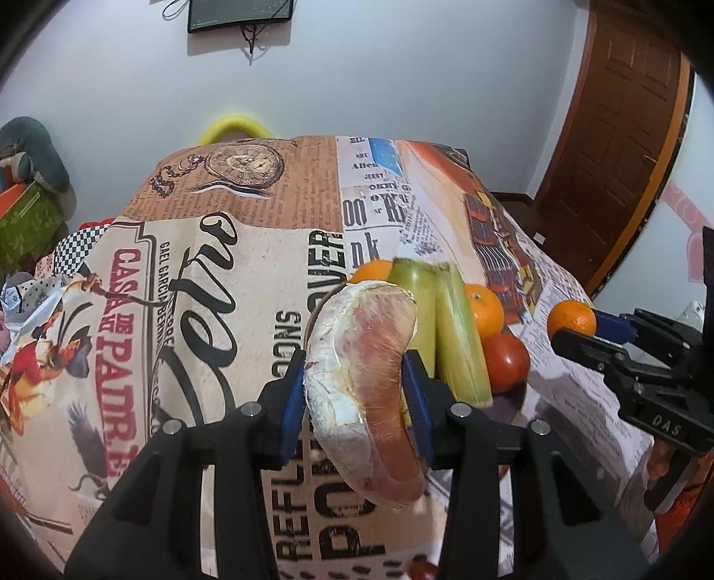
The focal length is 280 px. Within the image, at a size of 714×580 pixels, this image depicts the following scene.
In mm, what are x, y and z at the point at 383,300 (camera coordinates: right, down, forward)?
(12, 6, 126)

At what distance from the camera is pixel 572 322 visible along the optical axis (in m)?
0.13

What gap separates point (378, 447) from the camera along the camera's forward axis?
0.09 meters

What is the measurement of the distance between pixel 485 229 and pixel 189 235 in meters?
0.40

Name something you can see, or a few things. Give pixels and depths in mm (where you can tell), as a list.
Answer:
- plastic-wrapped pomelo wedge (368,384): 103 mm
- wooden door (625,133)
- tomato (507,364): 178 mm

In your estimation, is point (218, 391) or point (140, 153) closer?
point (218, 391)

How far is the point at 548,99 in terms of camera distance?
1.22 metres

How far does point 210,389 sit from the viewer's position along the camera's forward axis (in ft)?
0.58

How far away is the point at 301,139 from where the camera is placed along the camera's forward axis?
18.63 inches

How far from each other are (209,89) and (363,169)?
35.28 inches

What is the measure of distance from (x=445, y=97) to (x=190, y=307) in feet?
4.80

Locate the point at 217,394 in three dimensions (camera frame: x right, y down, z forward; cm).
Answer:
(-10.6, 8.0, 17.6)

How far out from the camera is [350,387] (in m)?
0.10

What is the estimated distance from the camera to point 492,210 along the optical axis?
43.1cm

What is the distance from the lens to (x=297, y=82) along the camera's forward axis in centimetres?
87.4

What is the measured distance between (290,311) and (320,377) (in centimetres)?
15.4

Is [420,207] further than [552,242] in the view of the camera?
No

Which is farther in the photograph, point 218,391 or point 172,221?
point 172,221
